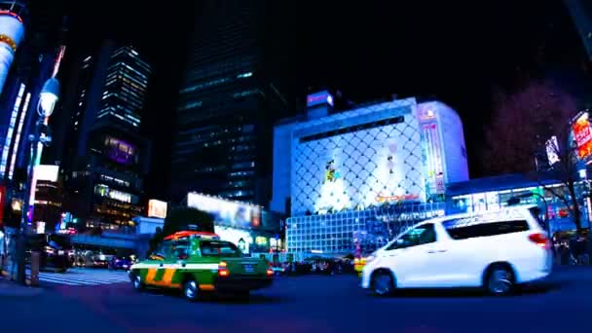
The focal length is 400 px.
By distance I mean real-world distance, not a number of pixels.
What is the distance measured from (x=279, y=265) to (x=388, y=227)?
3949 centimetres

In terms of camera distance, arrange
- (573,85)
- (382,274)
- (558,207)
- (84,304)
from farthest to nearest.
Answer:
(558,207), (573,85), (382,274), (84,304)

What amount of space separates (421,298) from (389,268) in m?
1.21

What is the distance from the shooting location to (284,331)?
5.73 metres

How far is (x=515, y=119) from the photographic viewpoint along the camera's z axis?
25.6 meters

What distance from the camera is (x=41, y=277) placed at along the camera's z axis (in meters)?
17.2

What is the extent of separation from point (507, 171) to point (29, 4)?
79.1 meters

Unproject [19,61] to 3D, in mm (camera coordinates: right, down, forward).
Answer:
(-50867, -19288, 74375)

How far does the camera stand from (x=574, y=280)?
1177cm

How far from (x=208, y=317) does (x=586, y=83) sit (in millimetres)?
26419

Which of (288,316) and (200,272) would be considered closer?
(288,316)

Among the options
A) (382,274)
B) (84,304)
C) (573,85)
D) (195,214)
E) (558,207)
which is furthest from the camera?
(558,207)

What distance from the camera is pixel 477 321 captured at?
5.92 metres

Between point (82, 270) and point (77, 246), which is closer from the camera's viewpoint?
point (82, 270)

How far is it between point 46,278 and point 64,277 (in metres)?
1.07

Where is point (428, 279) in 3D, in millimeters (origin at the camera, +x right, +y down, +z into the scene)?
(3172, 2707, 9633)

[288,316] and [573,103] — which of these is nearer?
[288,316]

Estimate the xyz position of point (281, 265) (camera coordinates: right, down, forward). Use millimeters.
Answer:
(-1167, 8172, 33375)

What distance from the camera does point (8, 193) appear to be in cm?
6122

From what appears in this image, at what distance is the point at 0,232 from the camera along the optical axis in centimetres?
2162

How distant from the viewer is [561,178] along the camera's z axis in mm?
26922

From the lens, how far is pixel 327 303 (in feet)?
30.2

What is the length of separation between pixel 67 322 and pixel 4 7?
253 feet
